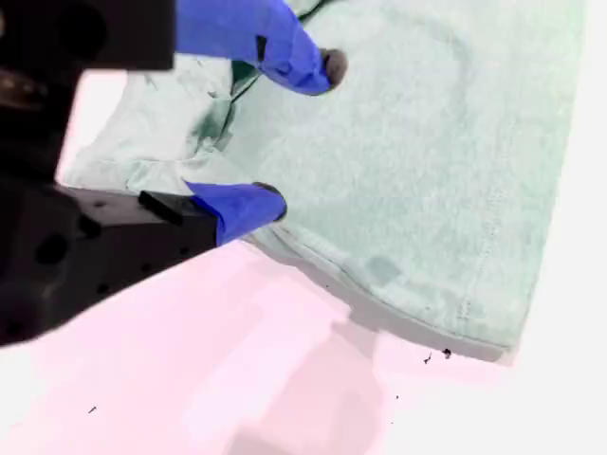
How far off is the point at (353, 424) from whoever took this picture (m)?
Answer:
0.143 m
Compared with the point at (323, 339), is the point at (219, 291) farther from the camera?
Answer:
Yes
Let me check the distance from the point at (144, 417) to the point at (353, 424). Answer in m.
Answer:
0.107 m
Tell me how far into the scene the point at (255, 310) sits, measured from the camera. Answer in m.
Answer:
0.186 m
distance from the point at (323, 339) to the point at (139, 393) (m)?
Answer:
0.103 m
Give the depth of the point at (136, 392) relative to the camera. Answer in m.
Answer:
0.201 m
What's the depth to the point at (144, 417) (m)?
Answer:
0.192 m
